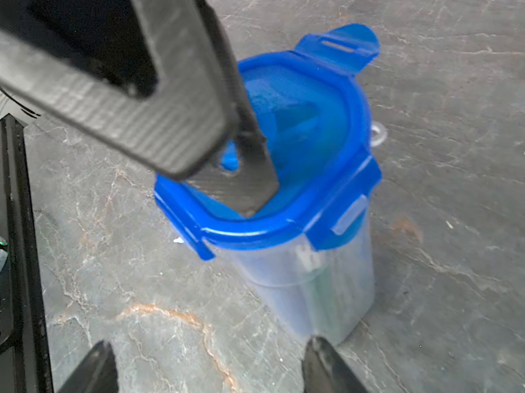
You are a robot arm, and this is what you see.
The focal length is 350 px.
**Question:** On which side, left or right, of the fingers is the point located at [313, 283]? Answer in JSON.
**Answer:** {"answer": "right"}

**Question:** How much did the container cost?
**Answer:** The photo can't show what the container cost.

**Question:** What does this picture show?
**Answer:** A dark gripper is reaching over a clear plastic container with a blue lid, which stands on a grey, veined surface.

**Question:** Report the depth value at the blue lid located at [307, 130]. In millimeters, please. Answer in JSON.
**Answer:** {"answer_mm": 132}

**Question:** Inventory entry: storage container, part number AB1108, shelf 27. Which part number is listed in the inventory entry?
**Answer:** The part number listed is AB1108.

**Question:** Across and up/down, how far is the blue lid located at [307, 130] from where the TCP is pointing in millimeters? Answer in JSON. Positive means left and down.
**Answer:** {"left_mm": -35, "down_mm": -36}

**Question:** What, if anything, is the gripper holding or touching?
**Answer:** The gripper appears to be at the lid of the plastic container.

